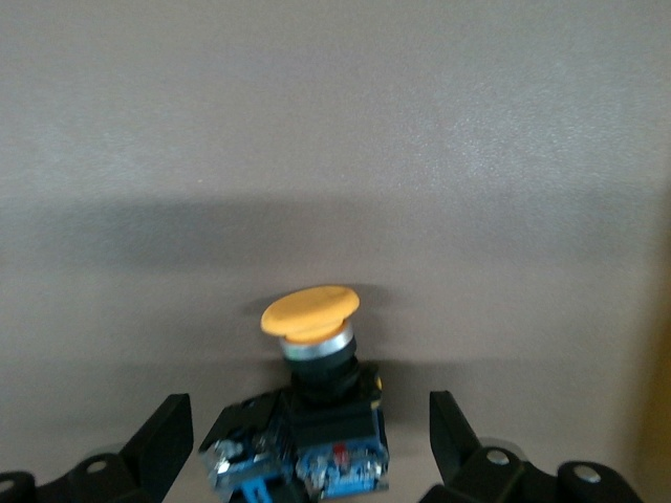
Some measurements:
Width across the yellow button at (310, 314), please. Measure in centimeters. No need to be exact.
about 4 centimeters
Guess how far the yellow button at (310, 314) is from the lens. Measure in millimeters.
about 152 millimeters
